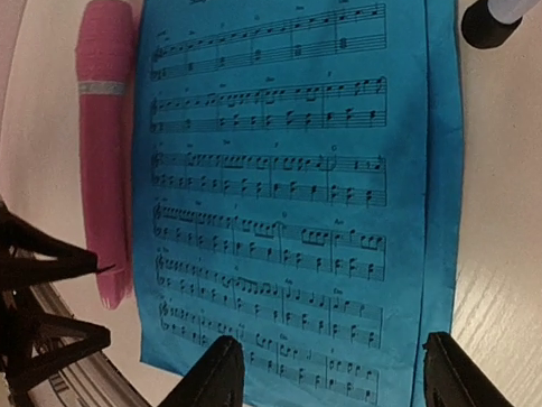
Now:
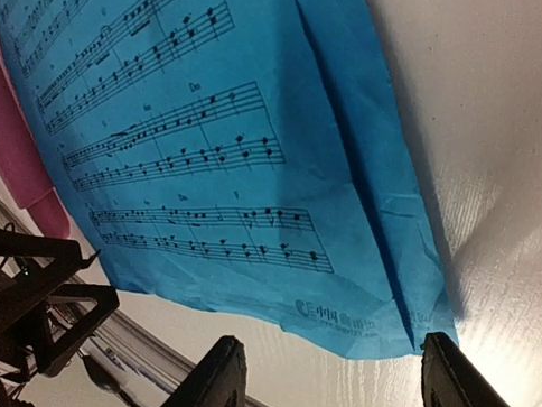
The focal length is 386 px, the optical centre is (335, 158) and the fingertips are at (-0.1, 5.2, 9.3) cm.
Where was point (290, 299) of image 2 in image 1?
out of view
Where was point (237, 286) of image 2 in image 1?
[293, 396]
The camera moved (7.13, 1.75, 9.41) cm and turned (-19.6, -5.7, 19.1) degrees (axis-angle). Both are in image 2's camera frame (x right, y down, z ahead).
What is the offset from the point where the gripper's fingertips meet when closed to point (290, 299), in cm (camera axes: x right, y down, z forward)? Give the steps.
Match in image 1: out of view, so can't triangulate
Depth by eye ~ 13.2 cm
Right of the camera ~ -1.6 cm
Down from the camera ~ 5.1 cm
Offset = (right, down, depth) - fingertips = (-1.6, 5.1, 13.2) - (-0.1, 5.2, 9.3) = (-1.5, -0.1, 3.9) cm
Between the fingers? no
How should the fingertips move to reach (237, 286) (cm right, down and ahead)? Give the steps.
Match in image 1: (293, 396)
Lens distortion: too large to triangulate
Depth by eye ~ 14.5 cm
Right of the camera ~ -3.9 cm
Down from the camera ~ 5.1 cm
Offset = (right, down, depth) - fingertips = (-3.9, 5.1, 14.5) - (-0.1, 5.2, 9.3) = (-3.8, -0.1, 5.2) cm
Between the fingers? no
